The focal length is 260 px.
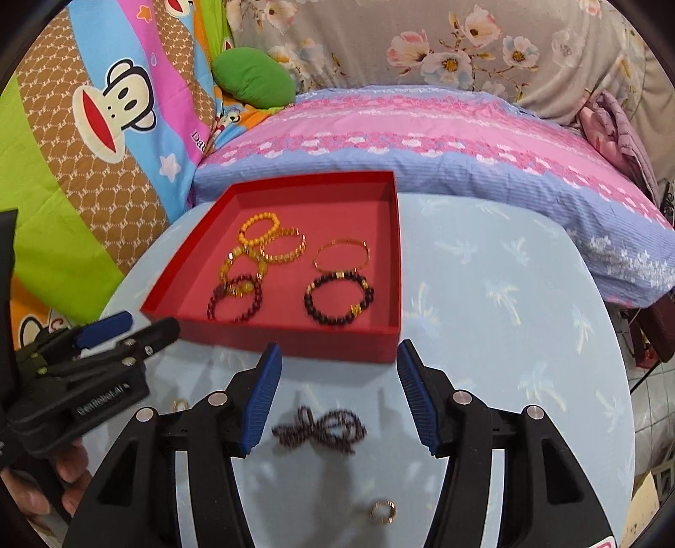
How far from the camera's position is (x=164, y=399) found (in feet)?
0.62

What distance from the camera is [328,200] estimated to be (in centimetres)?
35.5

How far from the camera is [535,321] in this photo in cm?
19.3

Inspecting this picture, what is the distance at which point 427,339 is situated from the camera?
20.3 cm

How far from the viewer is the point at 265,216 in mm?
351

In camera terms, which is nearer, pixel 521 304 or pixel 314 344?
pixel 314 344

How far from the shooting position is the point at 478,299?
0.722 feet

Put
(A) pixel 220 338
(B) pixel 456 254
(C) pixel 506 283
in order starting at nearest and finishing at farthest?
(A) pixel 220 338 → (C) pixel 506 283 → (B) pixel 456 254

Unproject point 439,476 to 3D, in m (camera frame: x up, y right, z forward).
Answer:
(-0.130, 0.068, 0.131)

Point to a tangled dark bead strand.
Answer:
(319,429)

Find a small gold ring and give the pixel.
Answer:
(178,406)

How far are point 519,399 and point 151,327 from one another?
26.6 cm

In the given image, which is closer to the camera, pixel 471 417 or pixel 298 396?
pixel 471 417

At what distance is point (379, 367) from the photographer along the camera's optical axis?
0.19 meters

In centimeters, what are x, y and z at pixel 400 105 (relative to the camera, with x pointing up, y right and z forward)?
(55.5, 19.2, 66.0)

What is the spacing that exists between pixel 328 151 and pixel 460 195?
23.3 cm

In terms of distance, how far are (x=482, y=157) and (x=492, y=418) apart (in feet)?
1.49

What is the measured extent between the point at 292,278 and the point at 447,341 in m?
0.16

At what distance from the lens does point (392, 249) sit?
274mm
